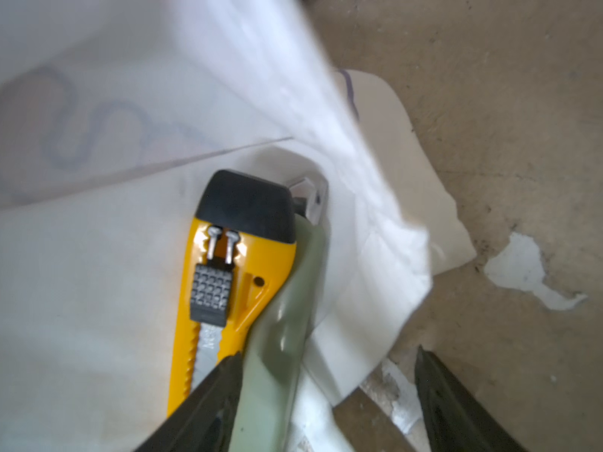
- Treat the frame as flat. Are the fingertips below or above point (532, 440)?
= Above.
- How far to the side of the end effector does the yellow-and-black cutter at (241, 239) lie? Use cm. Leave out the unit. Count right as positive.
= -3.2
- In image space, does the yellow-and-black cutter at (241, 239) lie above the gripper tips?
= Yes.
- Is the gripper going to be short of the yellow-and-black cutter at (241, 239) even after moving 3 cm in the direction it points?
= No.
